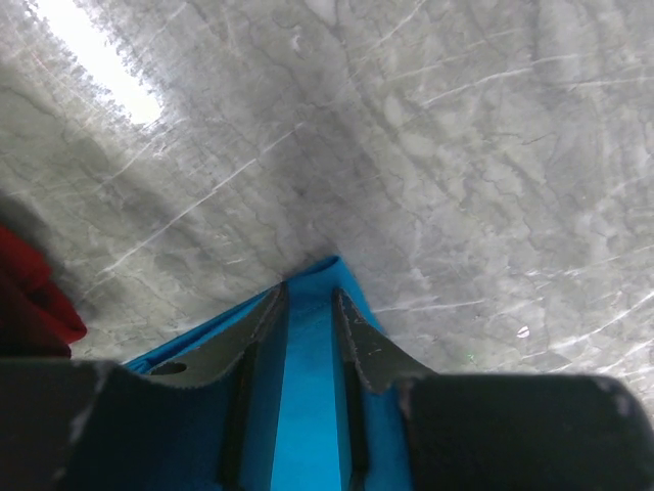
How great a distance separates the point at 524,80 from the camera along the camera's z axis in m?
0.125

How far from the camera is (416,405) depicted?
0.037 metres

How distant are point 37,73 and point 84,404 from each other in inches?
4.34

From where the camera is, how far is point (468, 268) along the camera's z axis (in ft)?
0.533

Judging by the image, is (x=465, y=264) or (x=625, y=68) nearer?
(x=625, y=68)

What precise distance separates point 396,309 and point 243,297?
64 mm

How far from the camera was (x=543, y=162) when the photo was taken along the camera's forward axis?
0.141 meters

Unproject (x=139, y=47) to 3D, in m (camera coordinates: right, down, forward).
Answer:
(-0.050, -0.054, 0.107)

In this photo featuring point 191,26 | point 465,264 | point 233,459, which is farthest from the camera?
point 465,264

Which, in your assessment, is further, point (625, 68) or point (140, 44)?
point (625, 68)

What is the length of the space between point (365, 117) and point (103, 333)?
5.04 inches

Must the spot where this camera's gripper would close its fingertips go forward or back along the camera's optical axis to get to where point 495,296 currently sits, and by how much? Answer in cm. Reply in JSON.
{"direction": "forward", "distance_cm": 2.3}

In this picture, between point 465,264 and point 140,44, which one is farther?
point 465,264

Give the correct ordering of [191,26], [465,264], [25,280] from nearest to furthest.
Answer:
1. [191,26]
2. [25,280]
3. [465,264]

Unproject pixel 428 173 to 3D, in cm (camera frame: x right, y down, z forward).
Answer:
(3.5, -2.6, 13.8)

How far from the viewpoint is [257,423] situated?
0.316 ft

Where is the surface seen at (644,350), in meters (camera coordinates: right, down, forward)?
(0.167, 0.054, 0.207)

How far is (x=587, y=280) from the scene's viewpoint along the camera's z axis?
0.175m

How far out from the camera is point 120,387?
0.129 feet

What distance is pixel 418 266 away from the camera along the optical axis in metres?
0.158

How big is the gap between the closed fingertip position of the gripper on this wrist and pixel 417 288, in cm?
4.6

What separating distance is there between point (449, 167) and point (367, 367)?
0.086m

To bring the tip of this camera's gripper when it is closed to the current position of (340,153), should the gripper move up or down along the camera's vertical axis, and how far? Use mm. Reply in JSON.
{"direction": "up", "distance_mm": 48}

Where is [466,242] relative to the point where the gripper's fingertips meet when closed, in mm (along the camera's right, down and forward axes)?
(61, -20, 6)

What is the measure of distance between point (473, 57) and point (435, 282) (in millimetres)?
84

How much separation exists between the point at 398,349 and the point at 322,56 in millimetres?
83

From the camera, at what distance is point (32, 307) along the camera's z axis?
0.400 ft
